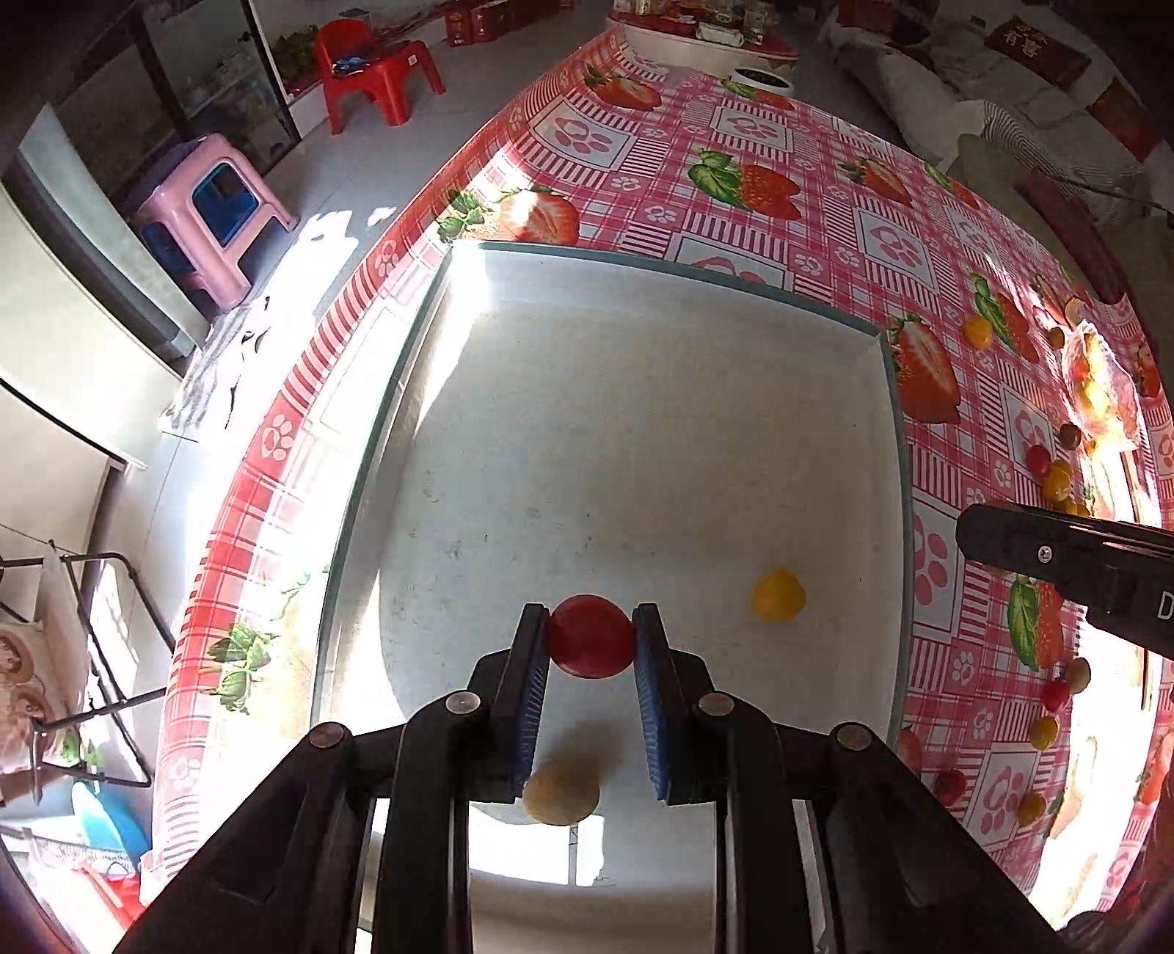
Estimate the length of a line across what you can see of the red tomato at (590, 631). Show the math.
True size ≈ 2.2 cm
Edge pixels: (590, 594), (590, 677)
Size in the image = 677 - 594 = 83 px
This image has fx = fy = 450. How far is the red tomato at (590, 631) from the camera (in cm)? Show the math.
Depth = focal length × true size / size in the image = 450 × 2.2 / 83 = 11.9 cm
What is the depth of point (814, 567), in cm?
17.4
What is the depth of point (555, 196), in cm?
23.7
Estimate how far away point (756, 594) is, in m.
0.16
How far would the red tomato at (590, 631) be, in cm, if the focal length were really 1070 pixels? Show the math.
Depth = focal length × true size / size in the image = 1070 × 2.2 / 83 = 28.4 cm
